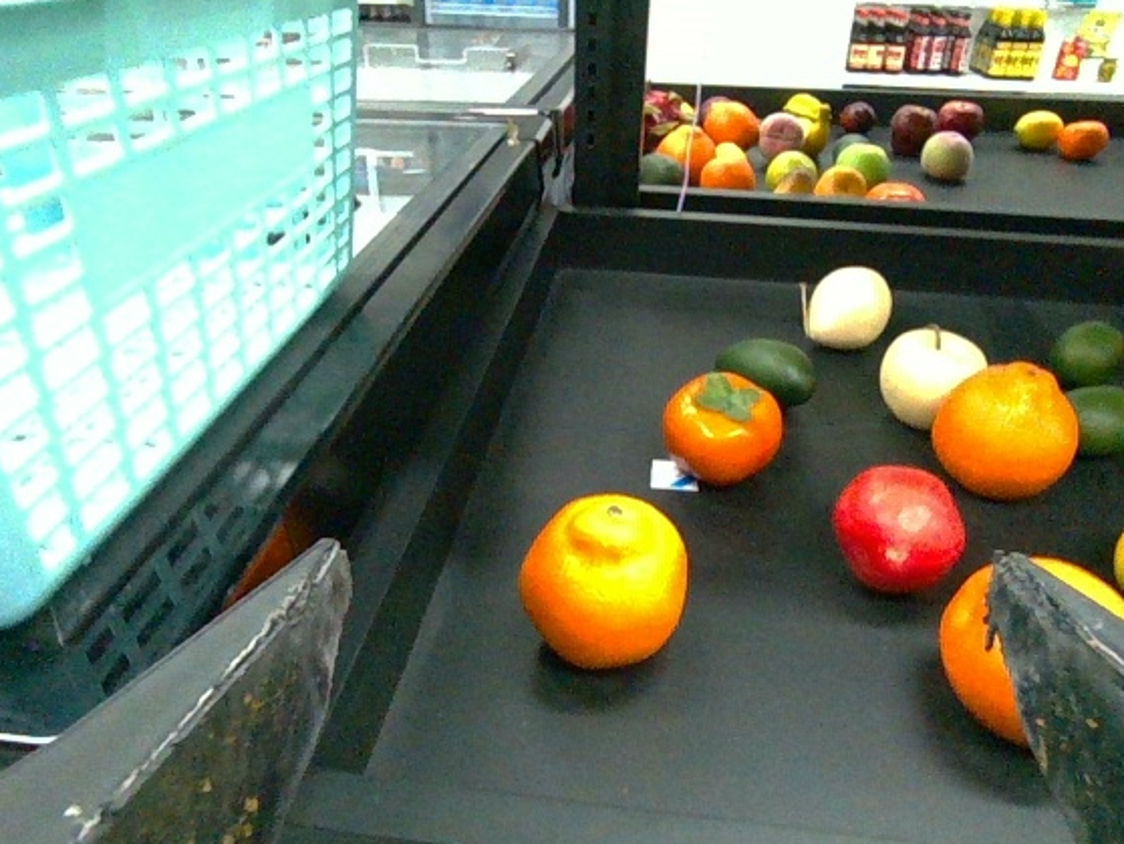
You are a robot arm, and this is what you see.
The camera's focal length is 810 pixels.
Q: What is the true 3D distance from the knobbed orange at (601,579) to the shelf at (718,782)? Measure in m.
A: 0.123
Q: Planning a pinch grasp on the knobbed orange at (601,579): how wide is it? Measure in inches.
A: 3.9
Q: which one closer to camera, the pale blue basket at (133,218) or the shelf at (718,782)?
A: pale blue basket
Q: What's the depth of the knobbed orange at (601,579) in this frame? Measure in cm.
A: 45.3
